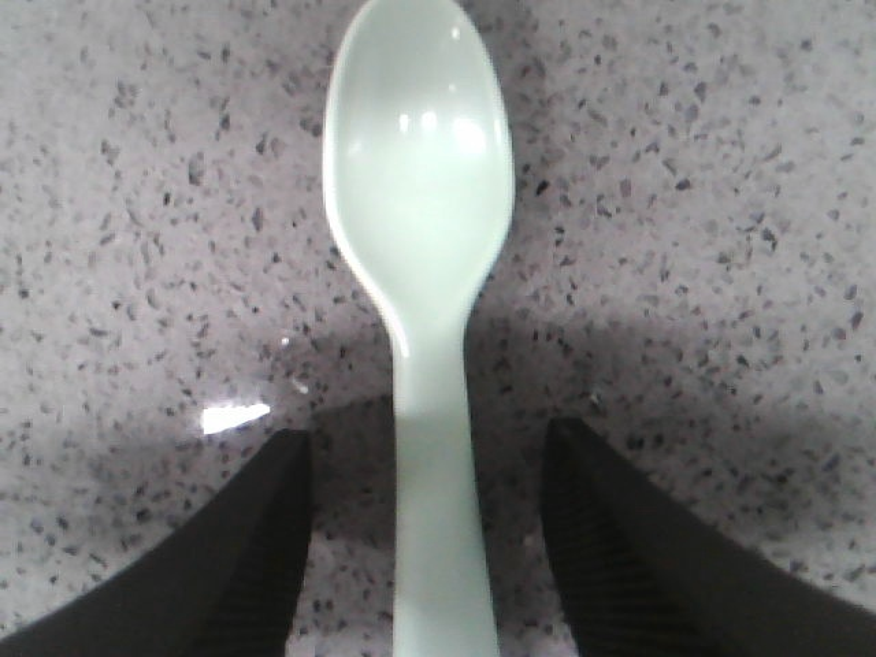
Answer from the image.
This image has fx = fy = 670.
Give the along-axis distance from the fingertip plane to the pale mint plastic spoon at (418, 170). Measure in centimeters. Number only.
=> 1.6
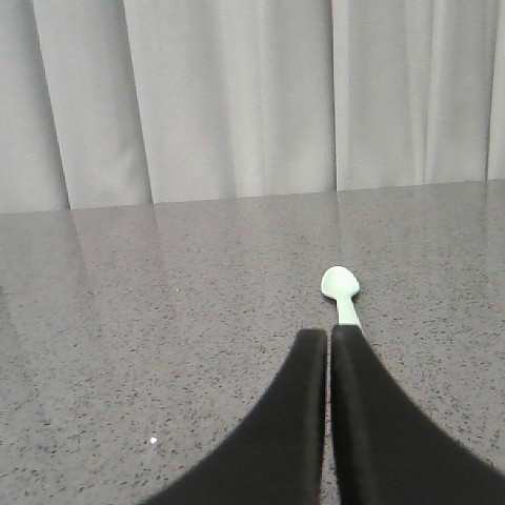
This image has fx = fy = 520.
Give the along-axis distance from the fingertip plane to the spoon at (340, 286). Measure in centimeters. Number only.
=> 29.0
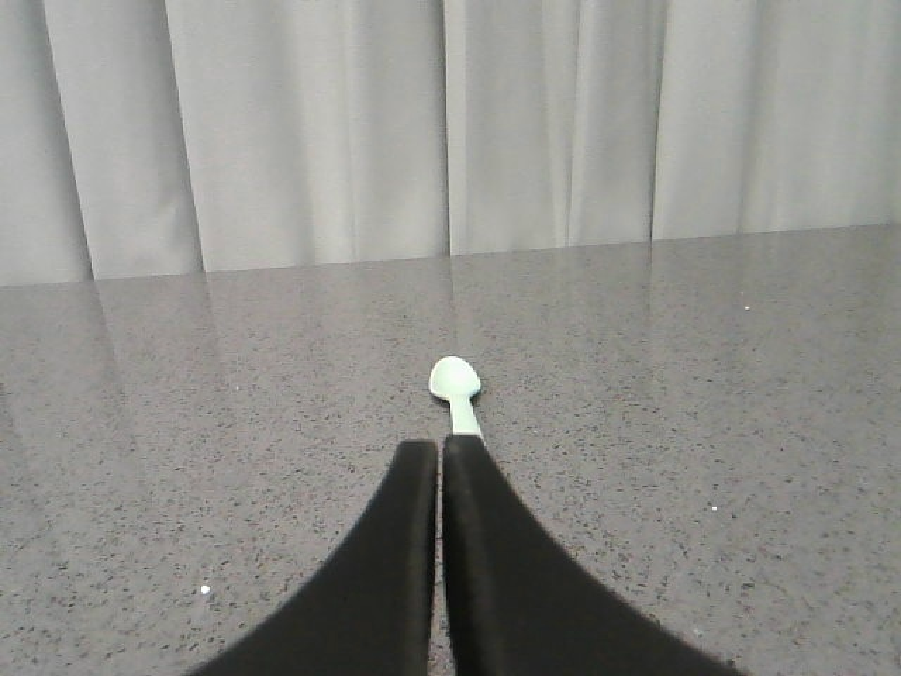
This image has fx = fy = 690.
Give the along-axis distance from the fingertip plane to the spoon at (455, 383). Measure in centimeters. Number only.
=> 29.1
